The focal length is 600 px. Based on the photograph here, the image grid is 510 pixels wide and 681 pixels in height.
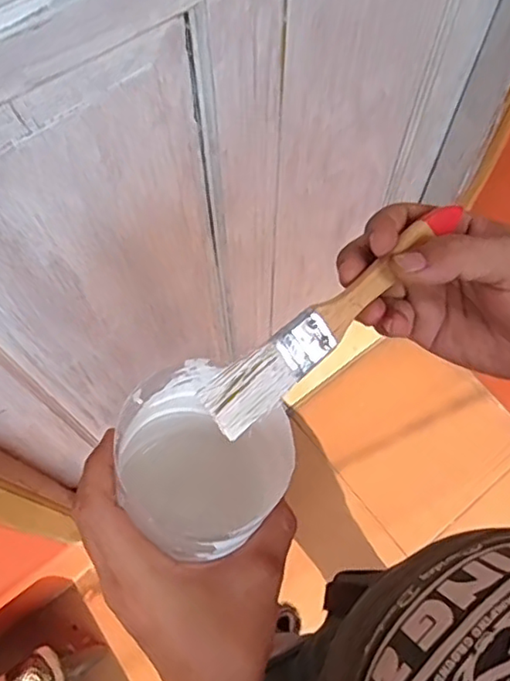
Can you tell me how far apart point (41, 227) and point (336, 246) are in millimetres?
530

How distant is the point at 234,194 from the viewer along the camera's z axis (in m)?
0.659

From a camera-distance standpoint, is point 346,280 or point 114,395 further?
point 114,395

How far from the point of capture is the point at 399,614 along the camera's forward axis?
33.5 centimetres

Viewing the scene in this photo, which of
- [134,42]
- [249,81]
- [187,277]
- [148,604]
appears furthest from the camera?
[187,277]

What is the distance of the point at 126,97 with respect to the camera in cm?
46.7

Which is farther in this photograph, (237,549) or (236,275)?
(236,275)

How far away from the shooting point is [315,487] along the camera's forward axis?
4.304 ft

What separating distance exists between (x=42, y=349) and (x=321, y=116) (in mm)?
406

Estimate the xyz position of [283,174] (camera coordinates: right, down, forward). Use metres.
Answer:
(0.035, -0.198, 0.712)

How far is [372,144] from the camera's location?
79.2 centimetres

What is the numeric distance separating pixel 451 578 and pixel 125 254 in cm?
44.1

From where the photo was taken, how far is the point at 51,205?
0.505 m

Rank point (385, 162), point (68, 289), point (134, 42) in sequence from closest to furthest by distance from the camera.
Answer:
1. point (134, 42)
2. point (68, 289)
3. point (385, 162)

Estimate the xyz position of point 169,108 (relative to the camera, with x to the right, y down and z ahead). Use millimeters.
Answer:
(-74, -200, 516)

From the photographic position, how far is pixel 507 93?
31.15 inches

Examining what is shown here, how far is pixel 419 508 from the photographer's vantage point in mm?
1243

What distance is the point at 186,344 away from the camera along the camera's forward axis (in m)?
0.908

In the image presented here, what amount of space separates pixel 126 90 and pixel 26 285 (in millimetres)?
210

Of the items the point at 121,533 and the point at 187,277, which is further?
the point at 187,277

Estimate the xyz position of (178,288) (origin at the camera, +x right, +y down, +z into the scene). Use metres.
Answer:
(-0.098, -0.067, 0.767)

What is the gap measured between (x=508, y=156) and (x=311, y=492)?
2.578 feet

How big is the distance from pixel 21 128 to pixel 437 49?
1.733 feet
